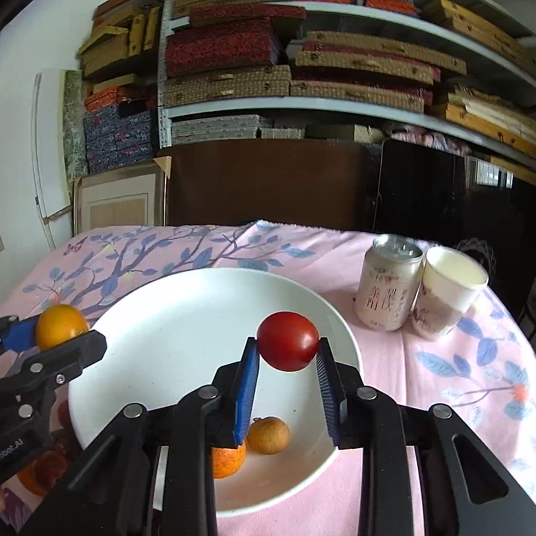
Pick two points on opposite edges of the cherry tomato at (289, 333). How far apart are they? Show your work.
Actual span ~ 2.8 cm
Endpoints: (276, 368), (297, 314)
Span in pixels = sqrt((297 - 276)**2 + (368 - 314)**2) = 58 px
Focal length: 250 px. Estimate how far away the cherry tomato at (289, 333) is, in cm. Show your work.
Depth = focal length * actual span / span in pixels = 250 * 2.8 / 58 = 12.1 cm
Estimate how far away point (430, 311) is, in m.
0.232
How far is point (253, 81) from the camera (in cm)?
74.8
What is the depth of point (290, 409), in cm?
18.5
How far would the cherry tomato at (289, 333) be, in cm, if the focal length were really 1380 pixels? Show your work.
Depth = focal length * actual span / span in pixels = 1380 * 2.8 / 58 = 66.6 cm
